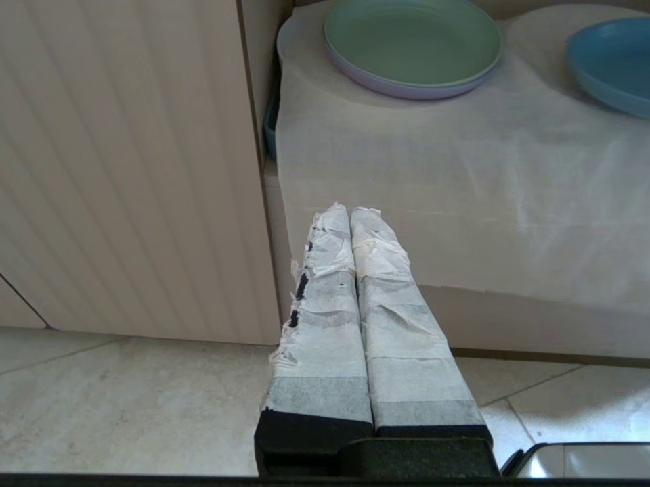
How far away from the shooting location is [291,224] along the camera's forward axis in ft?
1.715

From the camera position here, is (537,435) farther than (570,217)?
Yes

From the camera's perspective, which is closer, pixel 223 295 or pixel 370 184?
pixel 370 184

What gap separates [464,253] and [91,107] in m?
0.419

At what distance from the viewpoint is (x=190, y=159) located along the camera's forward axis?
17.01 inches

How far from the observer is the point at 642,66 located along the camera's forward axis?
1.648 feet

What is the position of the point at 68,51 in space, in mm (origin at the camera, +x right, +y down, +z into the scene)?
(-205, -154, 345)

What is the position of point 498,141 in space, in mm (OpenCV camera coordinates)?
(173, -102, 443)

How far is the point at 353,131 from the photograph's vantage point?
0.445m

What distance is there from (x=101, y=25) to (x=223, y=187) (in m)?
0.181

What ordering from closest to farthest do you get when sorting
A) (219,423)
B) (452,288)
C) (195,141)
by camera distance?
(195,141)
(452,288)
(219,423)

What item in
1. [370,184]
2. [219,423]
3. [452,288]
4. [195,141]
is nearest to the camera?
[195,141]

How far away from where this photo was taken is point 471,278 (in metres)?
0.551

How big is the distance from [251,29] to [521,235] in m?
0.350

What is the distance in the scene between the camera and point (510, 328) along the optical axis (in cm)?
70.7

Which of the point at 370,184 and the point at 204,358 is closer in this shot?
the point at 370,184

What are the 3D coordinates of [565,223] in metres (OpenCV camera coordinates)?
(0.259, -0.021, 0.479)

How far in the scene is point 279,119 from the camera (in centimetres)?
45.2

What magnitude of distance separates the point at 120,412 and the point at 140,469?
0.100 metres

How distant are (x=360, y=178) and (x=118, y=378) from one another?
575 millimetres

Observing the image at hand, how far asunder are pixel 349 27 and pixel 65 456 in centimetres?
74.6

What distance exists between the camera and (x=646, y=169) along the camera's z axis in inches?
17.53

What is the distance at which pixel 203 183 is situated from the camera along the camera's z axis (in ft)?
1.498
